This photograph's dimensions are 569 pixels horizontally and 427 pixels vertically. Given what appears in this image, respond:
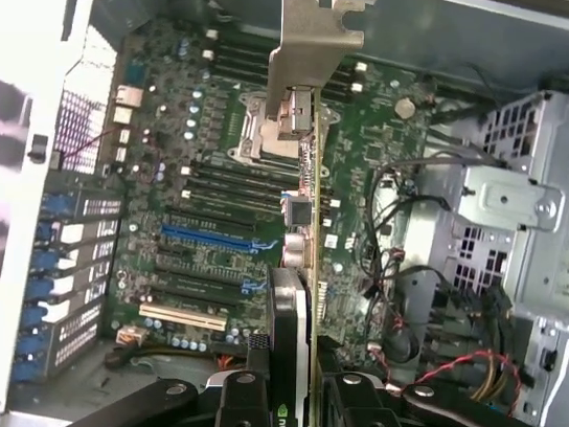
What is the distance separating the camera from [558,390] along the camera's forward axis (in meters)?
0.324

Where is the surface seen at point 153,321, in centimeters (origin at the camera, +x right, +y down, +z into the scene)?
(-13.1, 10.8, 40.5)

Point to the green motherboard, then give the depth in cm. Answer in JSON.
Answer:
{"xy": [201, 206], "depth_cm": 41.0}

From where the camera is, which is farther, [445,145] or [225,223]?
[445,145]

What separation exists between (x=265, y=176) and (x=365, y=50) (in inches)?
6.10

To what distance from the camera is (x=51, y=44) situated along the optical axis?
0.269 metres

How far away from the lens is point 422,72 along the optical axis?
16.43 inches

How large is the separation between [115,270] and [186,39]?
241mm

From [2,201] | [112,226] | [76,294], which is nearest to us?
[76,294]

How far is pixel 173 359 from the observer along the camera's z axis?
39.7cm

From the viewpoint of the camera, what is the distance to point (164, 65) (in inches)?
15.99

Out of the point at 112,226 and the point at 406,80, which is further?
the point at 406,80

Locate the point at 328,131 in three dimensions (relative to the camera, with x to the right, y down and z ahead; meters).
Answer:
(0.044, -0.082, 0.416)

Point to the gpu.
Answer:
(304, 238)

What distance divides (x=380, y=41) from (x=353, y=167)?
119mm

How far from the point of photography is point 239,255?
413 mm

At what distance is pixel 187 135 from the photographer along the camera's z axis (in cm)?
40.0

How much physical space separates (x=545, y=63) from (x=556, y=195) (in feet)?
0.363

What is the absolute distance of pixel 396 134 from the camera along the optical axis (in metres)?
0.421
